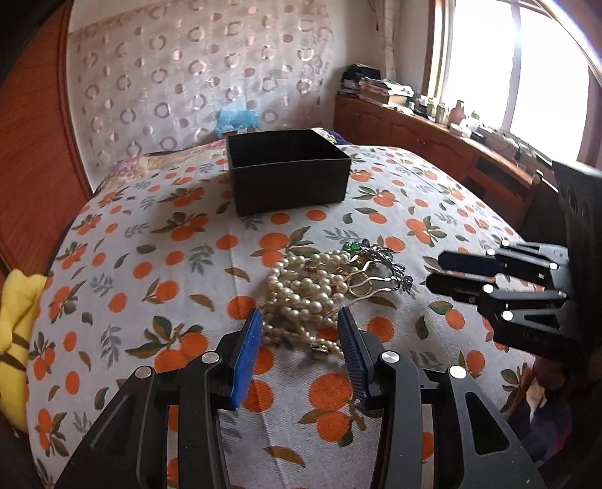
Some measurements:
Is it the case that the bed @ 124,263 is closer to the camera than the surface at 432,207?
Options: No | Yes
Yes
Next: the surface at 243,119 or the surface at 482,365, which is closer to the camera?
Options: the surface at 243,119 | the surface at 482,365
the surface at 482,365
how far away is the surface at 243,119 from the bed @ 124,263
Options: 1955 mm | 210 mm | 442 mm | 930 mm
1955 mm
Estimate depth: the surface at 314,307.
Options: 146 mm | 33 mm | 70 mm | 308 mm
146 mm
What depth would a depth sensor at the camera report for the surface at 131,306?
Options: 152 mm | 93 mm
152 mm
